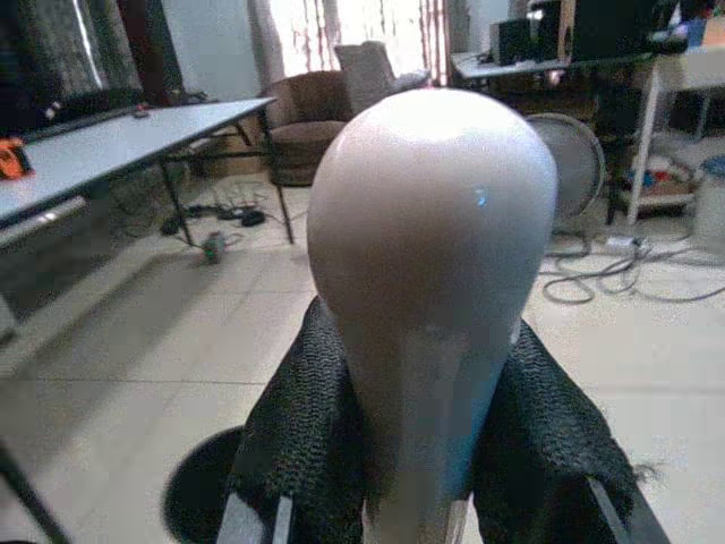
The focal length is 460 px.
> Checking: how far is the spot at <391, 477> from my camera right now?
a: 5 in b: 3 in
b: 3 in
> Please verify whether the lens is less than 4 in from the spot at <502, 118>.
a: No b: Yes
b: Yes
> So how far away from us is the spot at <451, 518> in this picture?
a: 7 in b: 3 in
b: 3 in
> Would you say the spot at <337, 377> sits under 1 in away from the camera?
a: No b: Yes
a: No
